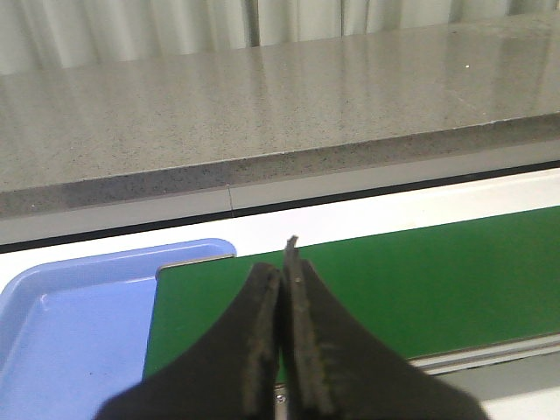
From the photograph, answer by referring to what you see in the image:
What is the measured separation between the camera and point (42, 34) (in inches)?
38.51

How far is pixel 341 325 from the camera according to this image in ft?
0.258

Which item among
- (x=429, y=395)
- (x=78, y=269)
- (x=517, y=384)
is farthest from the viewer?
(x=78, y=269)

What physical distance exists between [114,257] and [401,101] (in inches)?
18.55

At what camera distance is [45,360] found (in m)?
0.429

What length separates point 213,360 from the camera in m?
0.066

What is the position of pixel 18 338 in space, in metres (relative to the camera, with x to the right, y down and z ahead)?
(-0.273, 0.152, 0.454)

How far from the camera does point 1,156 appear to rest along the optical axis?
62.8 cm

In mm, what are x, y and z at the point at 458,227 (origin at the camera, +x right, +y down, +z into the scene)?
(181, 35, 443)

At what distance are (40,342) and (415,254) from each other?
1.278 ft

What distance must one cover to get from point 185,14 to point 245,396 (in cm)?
103.5

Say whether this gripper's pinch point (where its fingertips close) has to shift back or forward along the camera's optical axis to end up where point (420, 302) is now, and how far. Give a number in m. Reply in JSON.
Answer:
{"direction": "forward", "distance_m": 0.248}

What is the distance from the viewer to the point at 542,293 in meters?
0.360

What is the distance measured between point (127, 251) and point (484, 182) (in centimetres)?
50.3

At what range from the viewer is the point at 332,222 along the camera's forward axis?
0.581 meters

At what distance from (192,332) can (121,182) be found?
26.9 centimetres

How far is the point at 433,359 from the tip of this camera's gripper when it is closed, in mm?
252

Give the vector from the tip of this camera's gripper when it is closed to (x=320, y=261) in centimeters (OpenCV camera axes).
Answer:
(3.9, 3.4, 30.2)

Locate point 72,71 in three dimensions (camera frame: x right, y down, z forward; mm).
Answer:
(-480, -279, 1003)

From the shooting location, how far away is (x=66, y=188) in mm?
549

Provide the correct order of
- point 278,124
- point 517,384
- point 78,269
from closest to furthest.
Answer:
point 517,384, point 78,269, point 278,124

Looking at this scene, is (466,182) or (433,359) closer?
(433,359)

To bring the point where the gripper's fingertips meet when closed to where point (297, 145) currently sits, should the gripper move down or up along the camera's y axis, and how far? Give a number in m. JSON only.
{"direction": "up", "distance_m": 0.096}

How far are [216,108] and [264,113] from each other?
92 millimetres

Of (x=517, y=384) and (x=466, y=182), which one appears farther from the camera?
(x=466, y=182)

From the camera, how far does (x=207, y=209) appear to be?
1.978 feet

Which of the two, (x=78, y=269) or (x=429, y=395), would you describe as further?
(x=78, y=269)
